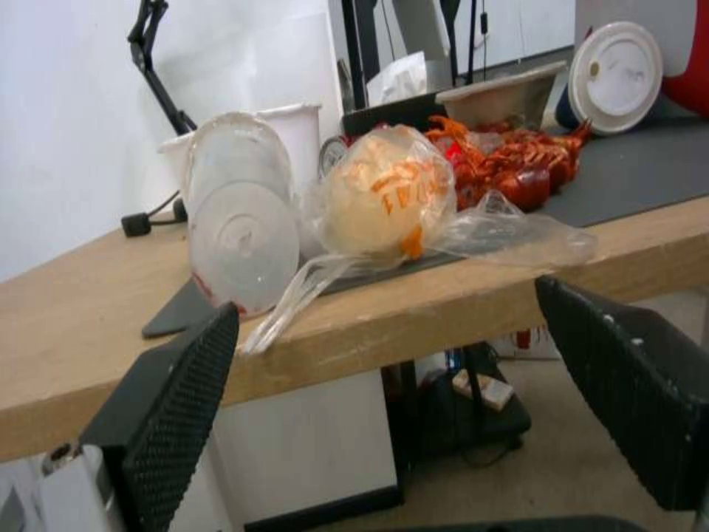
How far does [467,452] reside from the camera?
1109mm

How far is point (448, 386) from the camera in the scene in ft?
4.09

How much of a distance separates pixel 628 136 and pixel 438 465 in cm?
90.9

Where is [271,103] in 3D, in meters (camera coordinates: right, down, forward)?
(-0.175, -0.260, 0.732)

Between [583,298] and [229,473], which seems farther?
[229,473]

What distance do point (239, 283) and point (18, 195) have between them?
912 millimetres

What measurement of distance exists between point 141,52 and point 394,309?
0.71 m

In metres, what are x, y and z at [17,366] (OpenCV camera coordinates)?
(-0.200, 0.040, 0.208)

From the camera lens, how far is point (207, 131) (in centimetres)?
26.4

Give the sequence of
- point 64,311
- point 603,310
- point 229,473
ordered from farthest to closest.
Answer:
point 229,473 → point 64,311 → point 603,310

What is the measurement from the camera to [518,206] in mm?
235

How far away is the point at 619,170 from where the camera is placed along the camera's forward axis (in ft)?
0.88

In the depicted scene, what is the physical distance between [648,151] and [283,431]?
0.87m

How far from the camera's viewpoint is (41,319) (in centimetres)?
28.5

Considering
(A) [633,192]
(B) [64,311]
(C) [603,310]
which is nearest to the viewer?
(C) [603,310]

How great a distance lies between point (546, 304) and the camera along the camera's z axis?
0.372 feet

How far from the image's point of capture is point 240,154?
21.6 centimetres

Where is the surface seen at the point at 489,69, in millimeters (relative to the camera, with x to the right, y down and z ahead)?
(897, -1041, 2440)

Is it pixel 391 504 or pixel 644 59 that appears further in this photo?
pixel 391 504

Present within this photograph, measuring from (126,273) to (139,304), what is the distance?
0.12m

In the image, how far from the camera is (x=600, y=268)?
166 millimetres

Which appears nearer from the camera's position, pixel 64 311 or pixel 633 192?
pixel 633 192

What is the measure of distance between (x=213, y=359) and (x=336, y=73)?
2.300 feet
